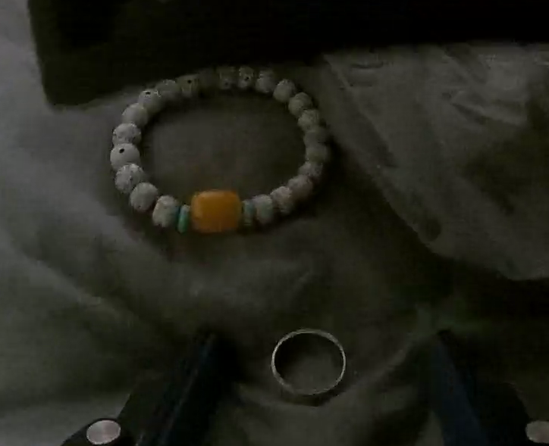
> How far is point (239, 338) from where the picture was taken (cm)?
11.5 cm.
> Give me the depth of point (352, 330). Answer in cm.
12.2 cm.
> Could you work out the distance between point (534, 97) and point (239, 400) (cm)?
13.5 cm.
> Can you tell how far point (239, 400) is from the camera (cm)?
10.6 cm.
> Taking point (89, 312) as the reference, how far behind it is point (534, 97) in depth (cm)?
3.1 cm.
> Would you say point (326, 438) is behind point (321, 74), depth-wise, from the camera's view? Yes or no?
No.
